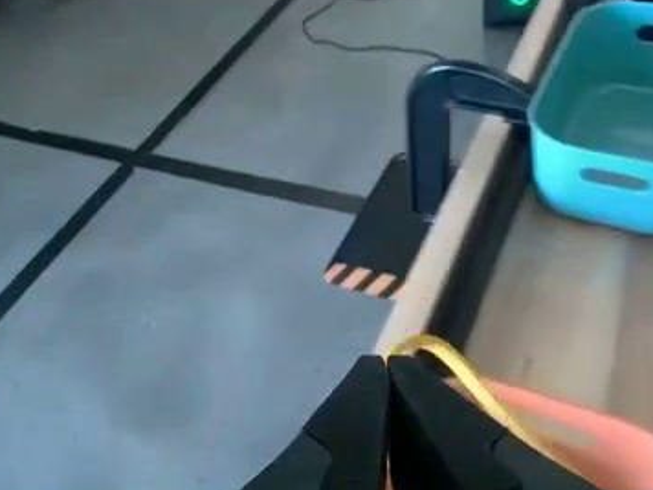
The actual distance between point (633, 410) and point (433, 423) is close to nine inches.
The picture puts point (200, 162) at a depth of seventy-four inches.
The distance between the lens and point (433, 423) is three inches.
The distance between the lens and point (188, 153) is seventy-six inches.
Checking point (633, 410) against point (182, 377), the farther from the camera turns out to be point (182, 377).
Seen from the camera, point (558, 241) lies at a depth of thirteen inches.
